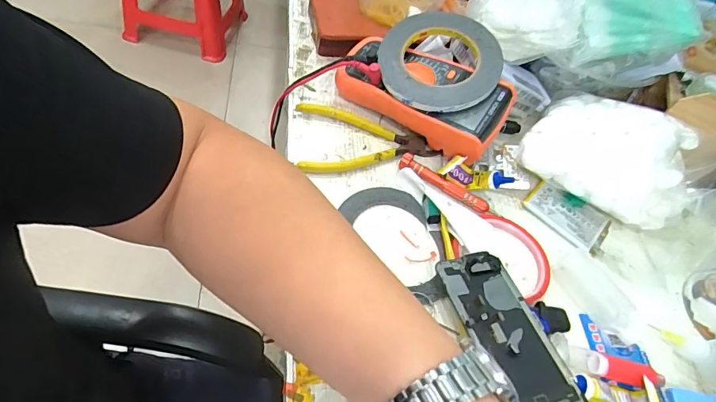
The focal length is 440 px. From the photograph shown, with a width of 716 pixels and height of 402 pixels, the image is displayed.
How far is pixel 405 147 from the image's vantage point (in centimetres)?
46.1

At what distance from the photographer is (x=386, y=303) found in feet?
0.749

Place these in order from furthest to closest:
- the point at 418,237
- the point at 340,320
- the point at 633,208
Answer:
the point at 633,208 > the point at 418,237 > the point at 340,320

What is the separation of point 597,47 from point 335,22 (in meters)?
0.299

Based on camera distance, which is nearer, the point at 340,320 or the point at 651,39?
the point at 340,320

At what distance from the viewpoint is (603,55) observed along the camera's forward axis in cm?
46.9

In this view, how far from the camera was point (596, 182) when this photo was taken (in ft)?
1.467

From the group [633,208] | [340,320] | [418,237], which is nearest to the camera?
[340,320]

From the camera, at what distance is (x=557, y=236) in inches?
17.19

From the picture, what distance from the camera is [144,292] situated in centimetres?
43.4

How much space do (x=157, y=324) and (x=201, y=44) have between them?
5.004 feet

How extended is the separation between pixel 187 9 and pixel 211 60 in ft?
1.187

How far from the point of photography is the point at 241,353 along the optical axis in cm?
44.2

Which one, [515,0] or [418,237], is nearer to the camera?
[418,237]

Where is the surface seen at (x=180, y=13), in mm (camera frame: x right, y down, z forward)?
(-768, -812, 1917)

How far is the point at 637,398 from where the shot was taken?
350mm

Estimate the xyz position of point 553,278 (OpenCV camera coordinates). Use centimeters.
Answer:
(17.6, 7.0, 40.0)

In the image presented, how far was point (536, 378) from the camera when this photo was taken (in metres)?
0.322

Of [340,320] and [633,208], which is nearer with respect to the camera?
[340,320]

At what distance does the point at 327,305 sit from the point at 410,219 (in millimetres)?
197

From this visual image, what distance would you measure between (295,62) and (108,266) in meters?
0.295

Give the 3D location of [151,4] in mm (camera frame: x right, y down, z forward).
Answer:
(-922, -880, 1985)

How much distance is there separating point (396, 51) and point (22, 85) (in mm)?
332
